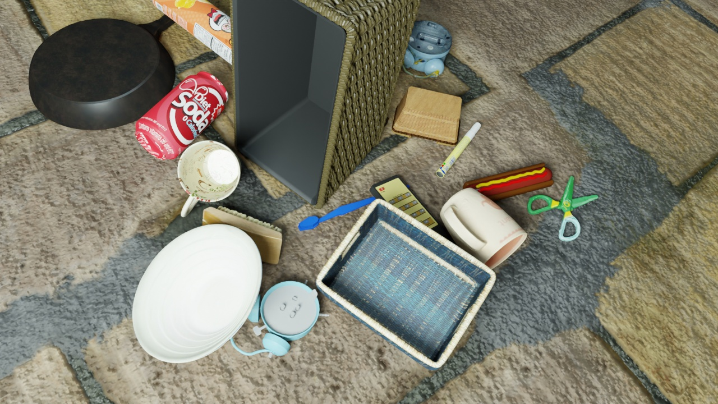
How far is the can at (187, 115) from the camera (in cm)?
79.0
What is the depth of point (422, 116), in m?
0.819
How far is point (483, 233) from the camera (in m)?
0.680
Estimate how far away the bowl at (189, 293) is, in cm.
64.0
